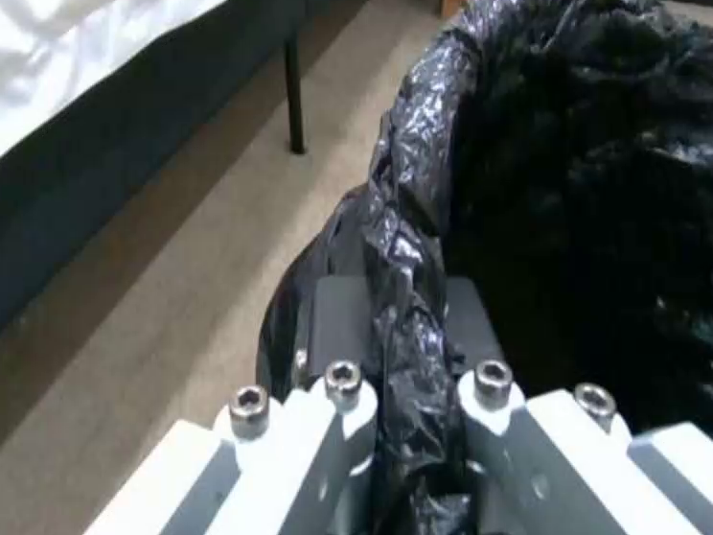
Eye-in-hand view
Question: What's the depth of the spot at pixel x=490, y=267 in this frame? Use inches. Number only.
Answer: 8.2

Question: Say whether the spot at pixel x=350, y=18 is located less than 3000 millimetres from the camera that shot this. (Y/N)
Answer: Y

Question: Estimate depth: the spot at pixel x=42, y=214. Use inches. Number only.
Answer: 14.6

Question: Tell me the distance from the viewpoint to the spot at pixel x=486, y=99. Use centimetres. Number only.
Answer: 15.8

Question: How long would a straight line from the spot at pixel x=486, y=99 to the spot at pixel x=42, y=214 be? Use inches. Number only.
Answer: 14.5

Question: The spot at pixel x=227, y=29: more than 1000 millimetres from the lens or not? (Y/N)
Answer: N

